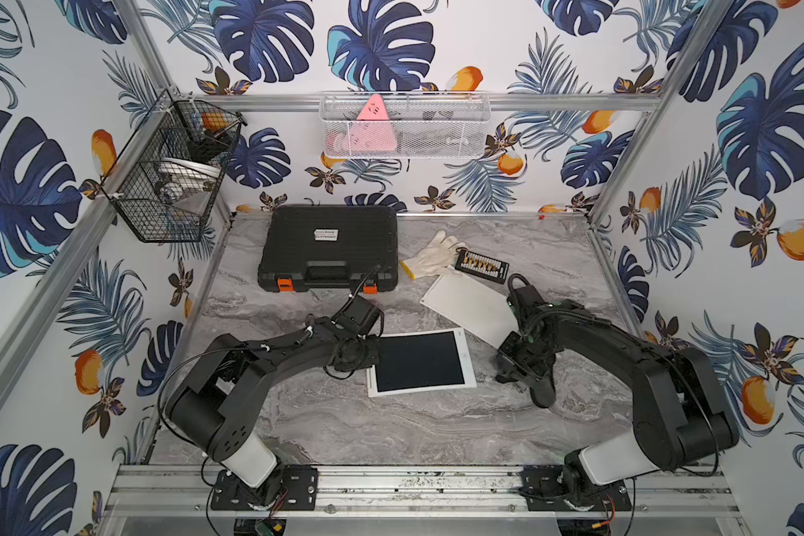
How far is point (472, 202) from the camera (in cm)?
125.8
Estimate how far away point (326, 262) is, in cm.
102.3
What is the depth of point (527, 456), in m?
0.81
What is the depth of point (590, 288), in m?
1.07
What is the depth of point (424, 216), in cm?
129.1
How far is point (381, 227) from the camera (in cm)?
112.3
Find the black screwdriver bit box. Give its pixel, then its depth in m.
(494, 270), 1.088 m
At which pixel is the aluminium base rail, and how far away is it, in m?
(176, 489), 0.771 m
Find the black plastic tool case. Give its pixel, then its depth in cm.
(313, 249), 107.7 cm
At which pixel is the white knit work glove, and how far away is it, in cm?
(440, 253), 114.0 cm
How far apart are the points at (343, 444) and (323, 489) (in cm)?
8.8
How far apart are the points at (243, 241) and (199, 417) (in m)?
0.78
